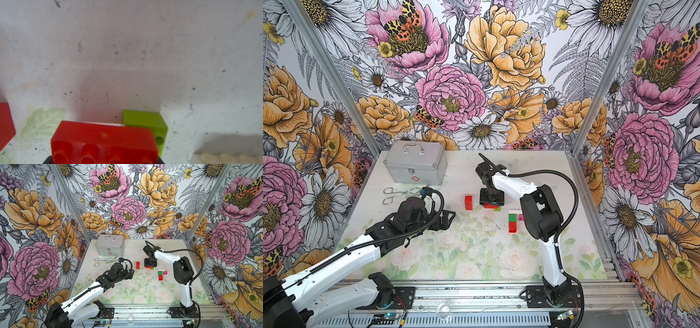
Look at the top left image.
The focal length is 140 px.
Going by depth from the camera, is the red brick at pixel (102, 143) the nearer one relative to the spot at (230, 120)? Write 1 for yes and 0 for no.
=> 1
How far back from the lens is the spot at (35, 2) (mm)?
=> About 84 mm
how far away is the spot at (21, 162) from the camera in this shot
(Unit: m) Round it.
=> About 0.13 m
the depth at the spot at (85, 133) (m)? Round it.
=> About 0.08 m
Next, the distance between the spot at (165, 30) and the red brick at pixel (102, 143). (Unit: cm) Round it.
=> About 8 cm
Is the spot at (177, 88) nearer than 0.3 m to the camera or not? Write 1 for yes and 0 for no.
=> 1
